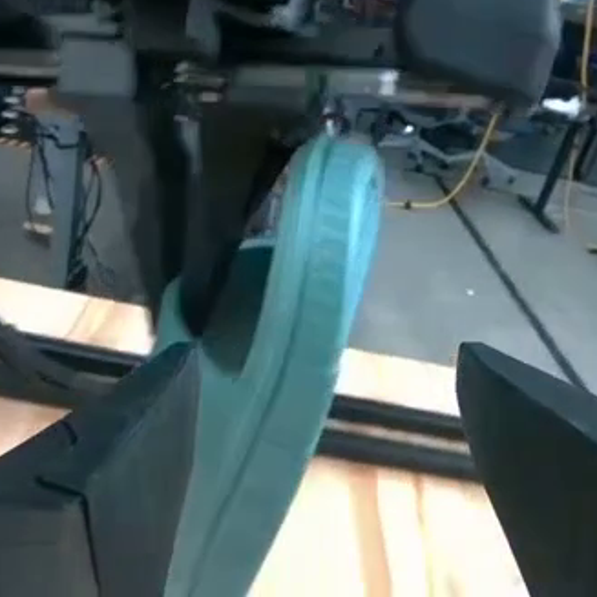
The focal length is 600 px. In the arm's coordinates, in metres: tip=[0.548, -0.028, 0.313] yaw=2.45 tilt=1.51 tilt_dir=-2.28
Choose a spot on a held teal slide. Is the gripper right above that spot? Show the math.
Held teal slide: pixel (300, 287)
Going straight down, the gripper lands: below the image
Gap right in the image ≈ -0.008 m
Gap up in the image ≈ 0.030 m
Image right, in the arm's axes = (cos(yaw), sin(yaw)) = (cos(2.45), sin(2.45)) = (-0.770, 0.638)
Image up, in the arm's axes = (-sin(yaw), cos(yaw)) = (-0.638, -0.770)
Move = gap right · image right + gap up · image up = -0.008 · (-0.770, 0.638) + 0.030 · (-0.638, -0.770) = (-0.013, -0.028) m
New position = tip + move = (0.548, -0.028) + (-0.013, -0.028) = (0.535, -0.056) m
Distance to move = √((-0.013)² + (-0.028)²) = 0.031 m
Lined up (within 0.02 m)? 0.031 ≥ 0.02, so no
